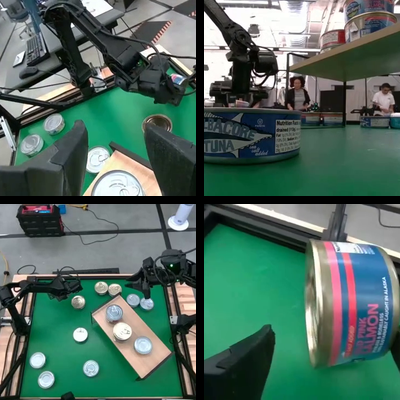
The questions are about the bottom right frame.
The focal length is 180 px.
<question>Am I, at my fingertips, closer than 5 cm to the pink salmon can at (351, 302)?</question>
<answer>Yes.</answer>
